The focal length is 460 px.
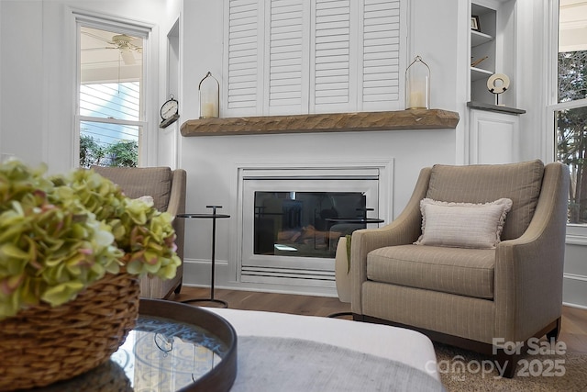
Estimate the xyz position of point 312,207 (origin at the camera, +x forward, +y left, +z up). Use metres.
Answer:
(3.46, -0.14, -0.08)

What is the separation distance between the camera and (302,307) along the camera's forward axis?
3.00 m

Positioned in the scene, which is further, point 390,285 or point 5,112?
point 5,112

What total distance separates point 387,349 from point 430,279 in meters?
1.18

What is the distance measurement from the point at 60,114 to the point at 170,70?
3.69 ft

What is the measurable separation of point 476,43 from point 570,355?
293 centimetres

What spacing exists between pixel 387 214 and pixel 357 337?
2.27 metres

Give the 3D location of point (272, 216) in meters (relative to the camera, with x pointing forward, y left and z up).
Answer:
(3.54, 0.16, -0.16)

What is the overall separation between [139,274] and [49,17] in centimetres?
415

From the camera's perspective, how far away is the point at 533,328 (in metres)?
1.95

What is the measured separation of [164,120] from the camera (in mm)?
4371

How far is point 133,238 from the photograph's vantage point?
2.31 ft

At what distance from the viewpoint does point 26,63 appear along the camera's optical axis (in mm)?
3857

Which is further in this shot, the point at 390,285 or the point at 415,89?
the point at 415,89

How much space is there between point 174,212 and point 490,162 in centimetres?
237

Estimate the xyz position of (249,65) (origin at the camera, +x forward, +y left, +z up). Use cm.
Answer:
(355, 34, 101)

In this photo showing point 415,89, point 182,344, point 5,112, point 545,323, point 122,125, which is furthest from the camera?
point 122,125

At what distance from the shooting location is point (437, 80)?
320 centimetres

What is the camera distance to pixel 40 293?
56cm

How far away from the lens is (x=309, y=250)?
347cm

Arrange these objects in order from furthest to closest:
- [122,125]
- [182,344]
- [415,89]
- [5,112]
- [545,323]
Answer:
[122,125] → [5,112] → [415,89] → [545,323] → [182,344]

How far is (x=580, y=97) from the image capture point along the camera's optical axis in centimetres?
345

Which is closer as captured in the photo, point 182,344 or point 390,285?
point 182,344
